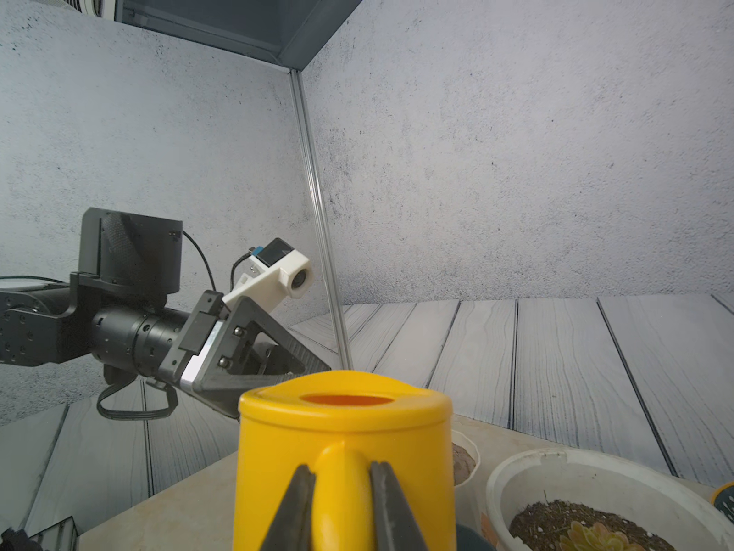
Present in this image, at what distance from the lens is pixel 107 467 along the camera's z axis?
22.35 inches

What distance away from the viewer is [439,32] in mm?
657

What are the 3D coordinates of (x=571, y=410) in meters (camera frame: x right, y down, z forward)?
(0.357, 0.222, 0.561)

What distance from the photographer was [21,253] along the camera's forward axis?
1.707ft

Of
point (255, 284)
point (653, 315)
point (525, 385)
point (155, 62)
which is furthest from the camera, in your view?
point (155, 62)

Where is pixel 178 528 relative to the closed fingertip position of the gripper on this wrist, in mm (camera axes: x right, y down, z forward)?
(-316, 345, 386)

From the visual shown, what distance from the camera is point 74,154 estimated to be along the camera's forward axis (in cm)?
58.8

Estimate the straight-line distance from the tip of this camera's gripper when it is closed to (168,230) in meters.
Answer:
0.237

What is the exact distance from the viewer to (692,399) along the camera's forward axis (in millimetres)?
455

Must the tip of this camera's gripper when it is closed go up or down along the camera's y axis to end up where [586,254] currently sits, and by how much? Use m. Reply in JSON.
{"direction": "up", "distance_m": 0.086}

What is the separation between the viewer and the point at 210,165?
781 millimetres

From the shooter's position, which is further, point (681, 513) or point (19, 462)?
point (19, 462)

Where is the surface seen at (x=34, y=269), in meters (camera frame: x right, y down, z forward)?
(-0.625, -0.012, 0.529)

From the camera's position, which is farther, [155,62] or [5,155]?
[155,62]

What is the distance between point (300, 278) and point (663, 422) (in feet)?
1.851

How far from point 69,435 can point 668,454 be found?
1021 millimetres

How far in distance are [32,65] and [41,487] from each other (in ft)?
2.414

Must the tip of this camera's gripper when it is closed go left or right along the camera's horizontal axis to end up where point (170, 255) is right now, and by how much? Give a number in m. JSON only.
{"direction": "left", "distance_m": 0.159}

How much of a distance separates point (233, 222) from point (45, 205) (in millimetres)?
367

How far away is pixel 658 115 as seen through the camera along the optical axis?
1.493 ft

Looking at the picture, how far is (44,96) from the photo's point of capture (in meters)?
0.565

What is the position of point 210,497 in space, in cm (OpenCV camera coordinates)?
(-29.9, 39.2, 54.1)

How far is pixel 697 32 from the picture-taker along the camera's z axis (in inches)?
16.68

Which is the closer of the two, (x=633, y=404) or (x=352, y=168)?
(x=633, y=404)

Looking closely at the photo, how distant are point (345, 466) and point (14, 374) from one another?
777mm

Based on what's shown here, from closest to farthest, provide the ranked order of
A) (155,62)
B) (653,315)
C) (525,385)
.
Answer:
(653,315), (525,385), (155,62)

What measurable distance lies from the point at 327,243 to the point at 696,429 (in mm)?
846
